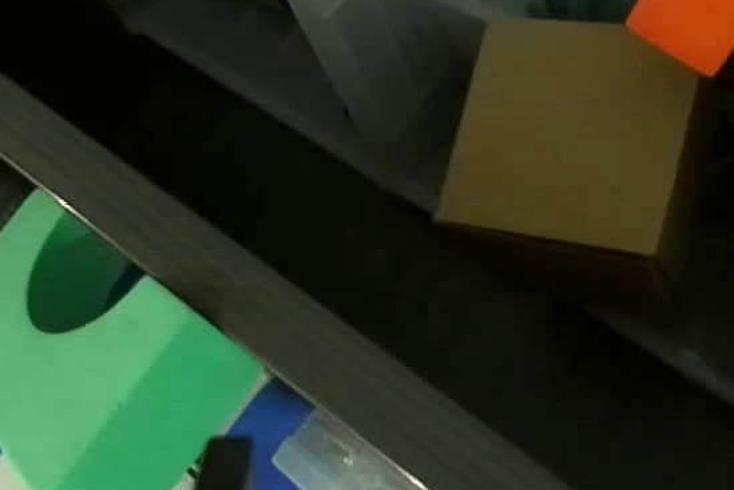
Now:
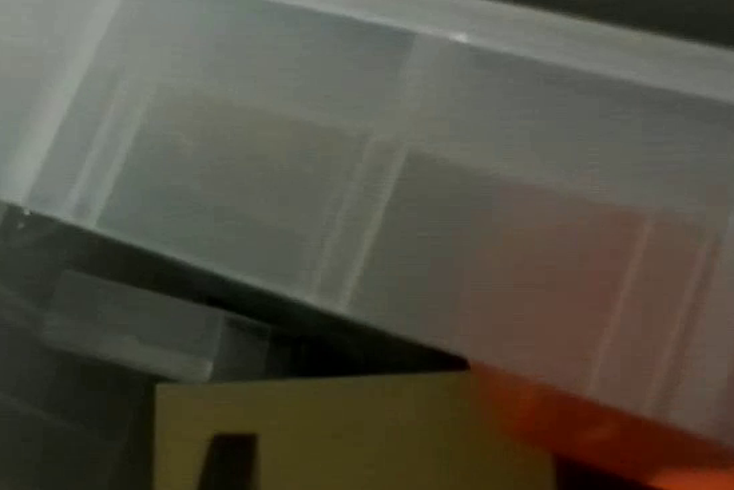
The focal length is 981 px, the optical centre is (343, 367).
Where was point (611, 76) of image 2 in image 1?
out of view
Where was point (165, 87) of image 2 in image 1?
out of view
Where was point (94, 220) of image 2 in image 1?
out of view
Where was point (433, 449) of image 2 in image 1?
[633, 65]
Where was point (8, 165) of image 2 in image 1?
out of view
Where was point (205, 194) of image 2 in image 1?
out of view
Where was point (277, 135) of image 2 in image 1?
out of view
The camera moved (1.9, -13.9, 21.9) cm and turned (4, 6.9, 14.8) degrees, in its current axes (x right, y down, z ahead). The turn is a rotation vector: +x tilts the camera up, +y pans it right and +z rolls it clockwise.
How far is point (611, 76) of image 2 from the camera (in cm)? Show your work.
In image 1: out of view, so can't triangulate
Depth by eye ≈ 12.7 cm
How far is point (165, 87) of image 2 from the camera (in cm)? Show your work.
In image 1: out of view, so can't triangulate
Depth by eye ≈ 14.6 cm
